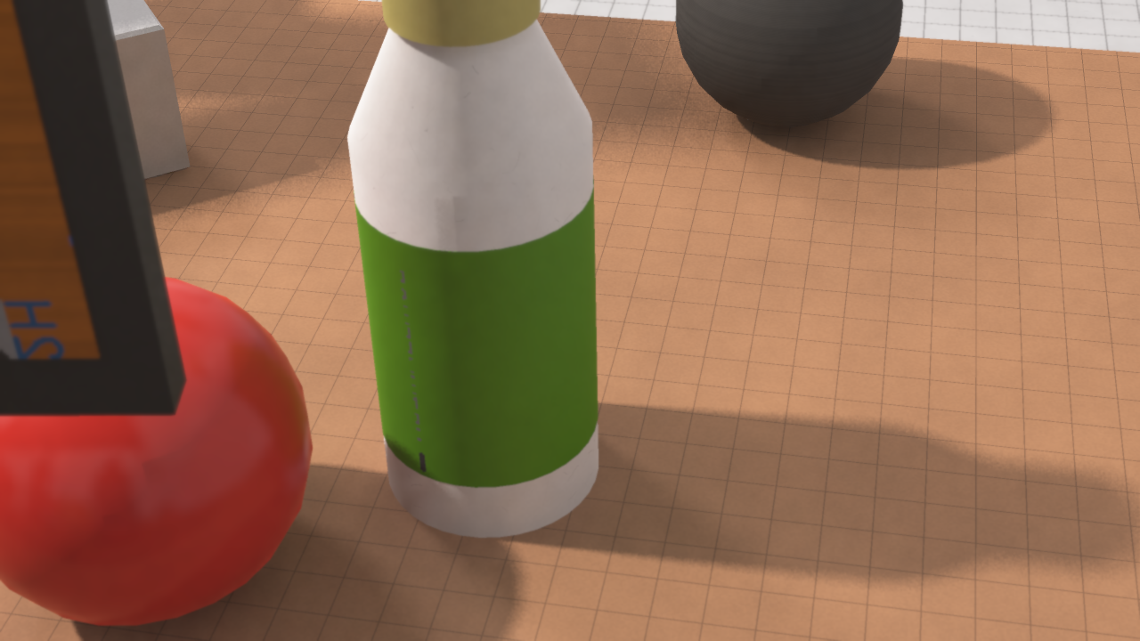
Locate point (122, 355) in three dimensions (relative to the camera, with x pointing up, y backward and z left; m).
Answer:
(-0.005, -0.237, 0.064)

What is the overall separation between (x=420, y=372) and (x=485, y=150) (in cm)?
5.5

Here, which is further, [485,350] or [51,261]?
[485,350]

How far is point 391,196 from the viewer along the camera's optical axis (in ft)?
1.044

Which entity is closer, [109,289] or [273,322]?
[109,289]

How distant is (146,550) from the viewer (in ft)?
1.023

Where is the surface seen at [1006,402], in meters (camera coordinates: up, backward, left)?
(-0.020, -0.399, -0.105)

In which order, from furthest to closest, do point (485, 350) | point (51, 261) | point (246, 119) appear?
1. point (246, 119)
2. point (485, 350)
3. point (51, 261)

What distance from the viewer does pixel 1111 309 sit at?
42.8 centimetres

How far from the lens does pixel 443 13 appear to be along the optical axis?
301 mm

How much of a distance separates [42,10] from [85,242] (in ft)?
0.114

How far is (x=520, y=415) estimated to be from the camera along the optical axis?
1.139 feet

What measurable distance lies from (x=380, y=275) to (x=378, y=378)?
3.3cm

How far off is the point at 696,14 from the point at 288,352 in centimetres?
15.4

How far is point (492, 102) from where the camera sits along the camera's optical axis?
31.0 cm

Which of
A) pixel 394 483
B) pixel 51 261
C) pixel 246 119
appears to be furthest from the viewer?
pixel 246 119

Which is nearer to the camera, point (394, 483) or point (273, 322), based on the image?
point (394, 483)

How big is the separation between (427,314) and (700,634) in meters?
0.087

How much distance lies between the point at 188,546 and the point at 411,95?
0.312ft

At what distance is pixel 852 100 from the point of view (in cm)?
48.4

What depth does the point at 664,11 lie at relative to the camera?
220.0 centimetres

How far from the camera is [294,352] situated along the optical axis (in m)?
0.422

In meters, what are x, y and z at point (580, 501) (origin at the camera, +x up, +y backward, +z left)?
(-0.041, -0.374, -0.002)
